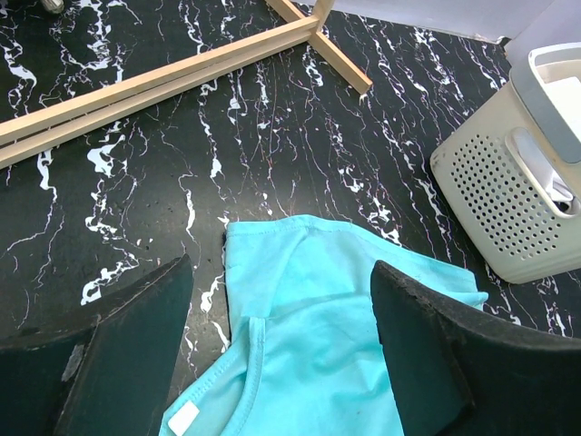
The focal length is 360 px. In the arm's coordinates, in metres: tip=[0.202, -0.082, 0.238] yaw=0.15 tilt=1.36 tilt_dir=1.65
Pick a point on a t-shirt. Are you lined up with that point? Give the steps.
T-shirt: at (301, 370)
Going straight down, the gripper lands at: (200, 341)
Offset right in the image ≈ 0.094 m
Offset up in the image ≈ -0.023 m
Image right, in the arm's axes = (cos(yaw), sin(yaw)) = (cos(0.15), sin(0.15)) = (0.989, 0.149)
Image up, in the arm's axes = (-sin(yaw), cos(yaw)) = (-0.149, 0.989)
Move = offset right × image right + offset up × image up = 0.094 × (0.989, 0.149) + (-0.023) × (-0.149, 0.989) = (0.096, -0.009) m
Target = tip + move = (0.202, -0.082) + (0.096, -0.009) = (0.298, -0.091) m
Distance to move = √(0.096² + (-0.009)²) = 0.096 m
Lined up (within 0.02 m)? 0.096 ≥ 0.02, so no
